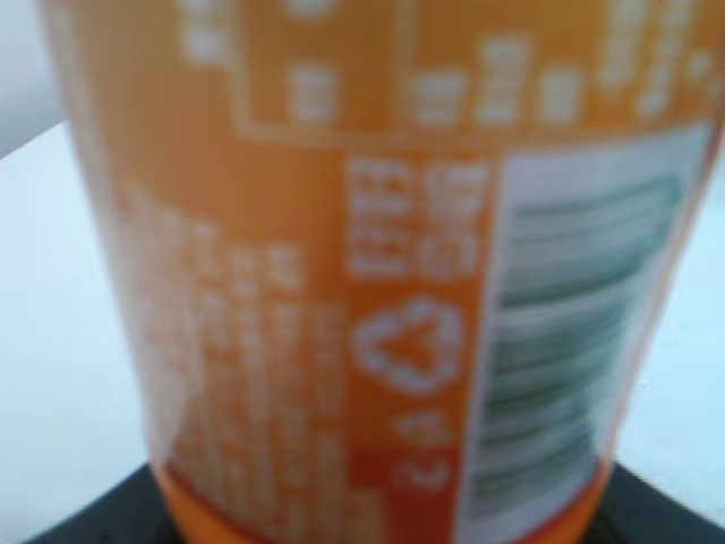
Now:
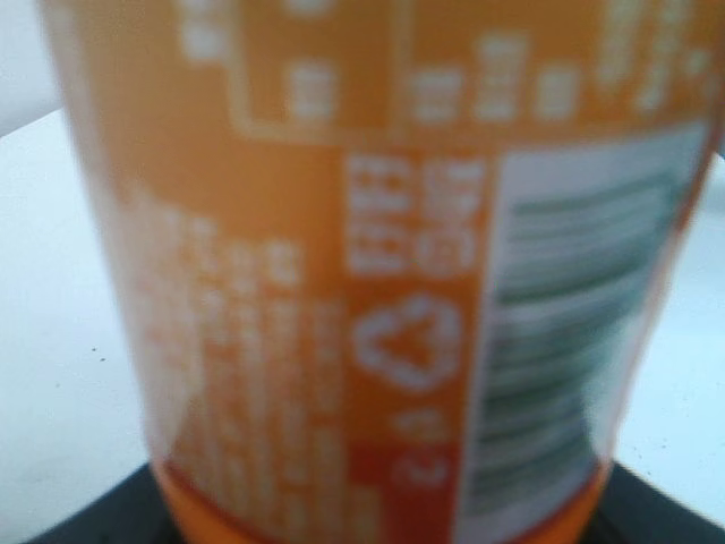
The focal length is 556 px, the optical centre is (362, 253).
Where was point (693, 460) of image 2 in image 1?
out of view
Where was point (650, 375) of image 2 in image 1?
out of view
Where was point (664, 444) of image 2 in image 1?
out of view
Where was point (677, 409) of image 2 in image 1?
out of view
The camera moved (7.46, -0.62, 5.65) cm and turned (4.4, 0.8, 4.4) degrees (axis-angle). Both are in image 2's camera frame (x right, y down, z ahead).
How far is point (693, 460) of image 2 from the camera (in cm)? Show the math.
In image 1: out of view, so can't triangulate
Estimated depth ~ 19.4 cm
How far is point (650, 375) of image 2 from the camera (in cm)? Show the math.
In image 1: out of view, so can't triangulate
Estimated depth ~ 23.0 cm
